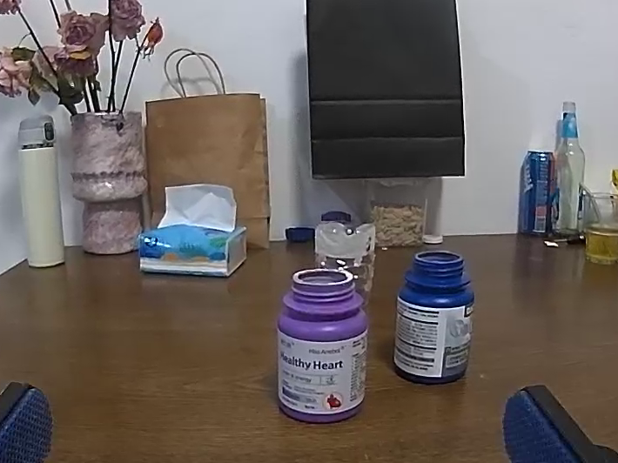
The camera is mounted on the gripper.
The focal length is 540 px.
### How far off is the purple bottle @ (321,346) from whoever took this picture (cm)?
34.6 centimeters

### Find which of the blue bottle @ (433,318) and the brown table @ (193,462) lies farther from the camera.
the blue bottle

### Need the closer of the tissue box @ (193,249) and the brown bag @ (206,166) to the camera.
the tissue box

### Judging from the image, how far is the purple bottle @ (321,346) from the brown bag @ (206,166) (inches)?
23.8 inches

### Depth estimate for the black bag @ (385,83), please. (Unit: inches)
32.5 inches

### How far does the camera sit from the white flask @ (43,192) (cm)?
77.9 centimeters

